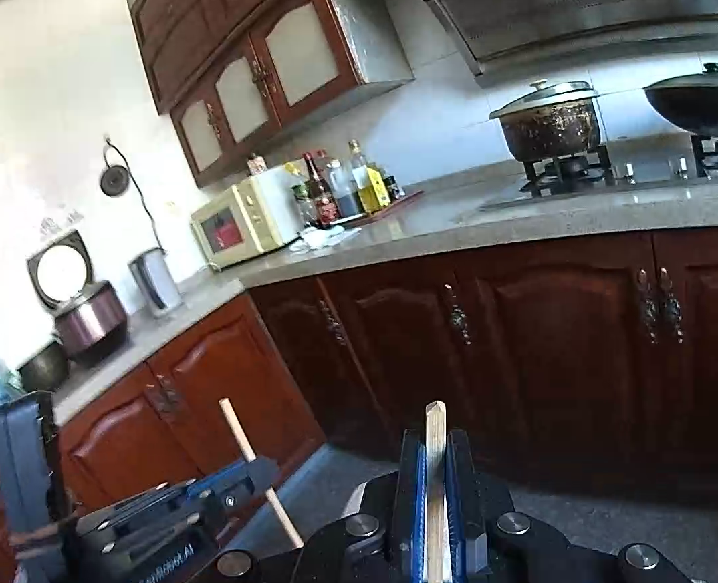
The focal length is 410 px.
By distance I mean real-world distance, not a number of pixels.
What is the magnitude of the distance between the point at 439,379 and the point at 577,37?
99.5 cm

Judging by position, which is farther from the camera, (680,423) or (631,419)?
(631,419)

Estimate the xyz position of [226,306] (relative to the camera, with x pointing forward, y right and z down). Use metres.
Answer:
(1.308, -0.436, 0.040)

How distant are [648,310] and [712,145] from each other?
0.428 m

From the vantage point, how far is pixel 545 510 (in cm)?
90.3

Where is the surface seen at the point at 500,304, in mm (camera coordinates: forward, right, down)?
(787, 279, 23)

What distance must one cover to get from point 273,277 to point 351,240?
287mm

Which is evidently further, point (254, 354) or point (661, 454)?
point (254, 354)

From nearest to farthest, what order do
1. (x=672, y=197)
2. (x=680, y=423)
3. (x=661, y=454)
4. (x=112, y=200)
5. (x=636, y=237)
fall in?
(x=672, y=197)
(x=636, y=237)
(x=680, y=423)
(x=661, y=454)
(x=112, y=200)

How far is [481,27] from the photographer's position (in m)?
0.939

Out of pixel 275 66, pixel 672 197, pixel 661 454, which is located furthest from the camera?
pixel 275 66

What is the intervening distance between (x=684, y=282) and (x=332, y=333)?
2.932ft

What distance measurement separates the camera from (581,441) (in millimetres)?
799

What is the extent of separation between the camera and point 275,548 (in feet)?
3.904

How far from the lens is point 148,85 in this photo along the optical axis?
1614 millimetres

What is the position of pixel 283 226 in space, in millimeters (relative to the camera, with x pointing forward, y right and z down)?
(1472, -277, -238)

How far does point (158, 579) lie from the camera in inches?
4.82

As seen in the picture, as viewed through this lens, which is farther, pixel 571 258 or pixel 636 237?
pixel 571 258

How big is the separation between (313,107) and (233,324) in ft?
2.420

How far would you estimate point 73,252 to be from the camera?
1273mm

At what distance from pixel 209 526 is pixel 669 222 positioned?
2.194 ft

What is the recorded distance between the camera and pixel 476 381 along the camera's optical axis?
0.925 meters

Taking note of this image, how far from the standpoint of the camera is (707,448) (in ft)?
1.898
